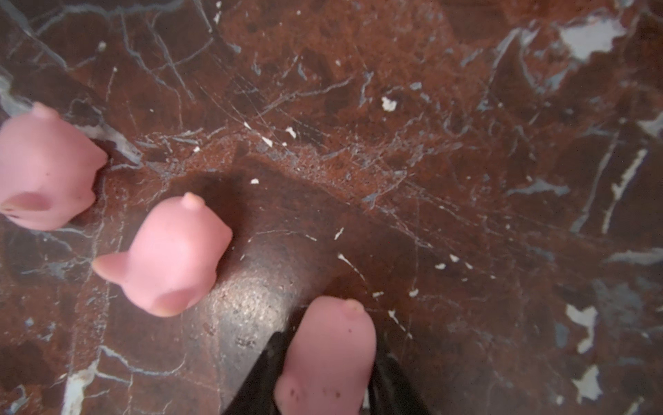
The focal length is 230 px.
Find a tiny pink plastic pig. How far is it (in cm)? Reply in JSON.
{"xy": [164, 273], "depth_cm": 8.2}
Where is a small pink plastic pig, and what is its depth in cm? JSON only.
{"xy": [51, 160], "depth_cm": 9.1}
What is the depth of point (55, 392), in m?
0.114
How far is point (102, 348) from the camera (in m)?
0.112
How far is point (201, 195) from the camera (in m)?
0.107
